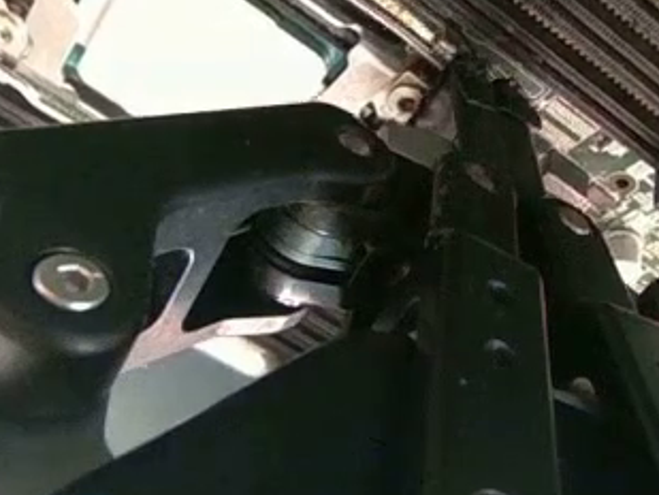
Q1. Q: distance between the surface at column 256, row 176 and the surface at column 154, row 124 in cm?
A1. 1.3 cm.

Q2. What is the depth value of the surface at column 331, row 481 in cm?
A2. 7.1 cm.

Q3. In this image, which is closer: the surface at column 404, row 470 or the surface at column 207, row 71?
A3. The surface at column 404, row 470.

